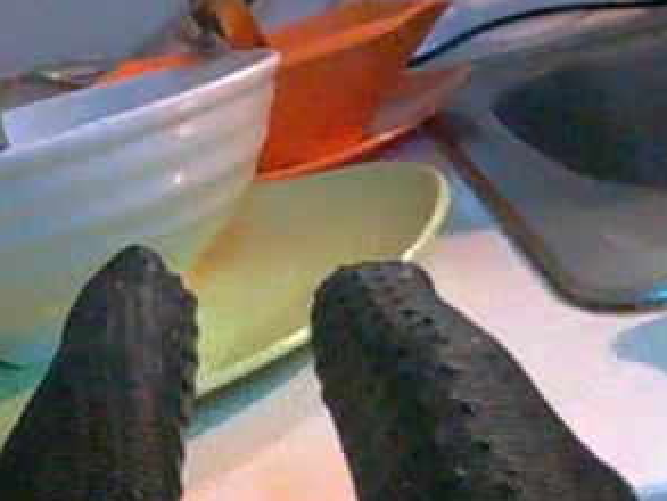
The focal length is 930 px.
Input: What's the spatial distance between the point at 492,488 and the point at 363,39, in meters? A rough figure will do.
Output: Roughly 0.33 meters
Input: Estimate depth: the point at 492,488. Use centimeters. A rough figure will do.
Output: Roughly 7 centimeters
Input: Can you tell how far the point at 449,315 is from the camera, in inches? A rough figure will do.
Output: Roughly 3 inches
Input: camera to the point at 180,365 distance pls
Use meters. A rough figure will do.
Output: Roughly 0.09 meters
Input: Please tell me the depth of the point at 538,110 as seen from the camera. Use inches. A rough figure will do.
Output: Roughly 21 inches
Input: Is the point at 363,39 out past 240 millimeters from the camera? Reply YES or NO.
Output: YES
